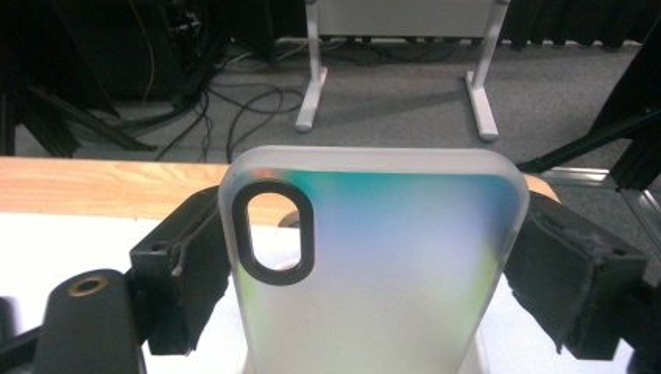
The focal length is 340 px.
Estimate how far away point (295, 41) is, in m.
1.919
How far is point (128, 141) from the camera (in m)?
1.352
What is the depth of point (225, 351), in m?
0.227
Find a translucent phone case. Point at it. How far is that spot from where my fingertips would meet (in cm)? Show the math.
Where the fingertips would meet: pixel (356, 205), depth ≈ 11.2 cm
Translucent phone case: pixel (374, 257), depth ≈ 7.6 cm
Ahead = object depth - fingertip depth = 7.6 - 11.2 = -3.6 cm
Right of the fingertips ≈ 0.1 cm
Down from the fingertips ≈ 1.0 cm
Total distance = sqrt(ahead^2 + right^2 + down^2) = sqrt((-3.6)^2 + 0.1^2 + 1.0^2) = 3.7 cm
